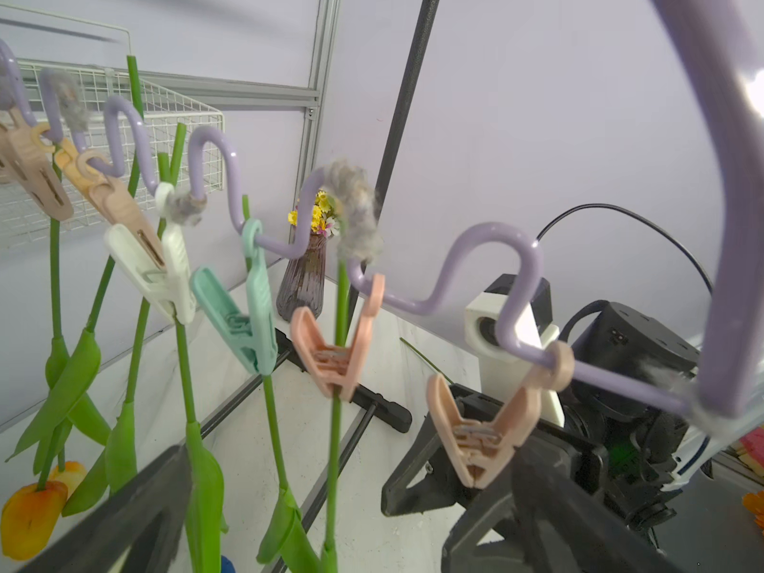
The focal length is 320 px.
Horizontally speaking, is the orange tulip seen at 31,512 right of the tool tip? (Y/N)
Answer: N
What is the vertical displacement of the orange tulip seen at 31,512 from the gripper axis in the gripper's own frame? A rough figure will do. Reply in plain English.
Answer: According to the wrist camera, the orange tulip seen at 31,512 sits relative to the claw's center line at 14 cm down.
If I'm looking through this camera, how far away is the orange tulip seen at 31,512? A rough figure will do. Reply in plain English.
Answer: The orange tulip seen at 31,512 has a depth from the camera of 22 cm.
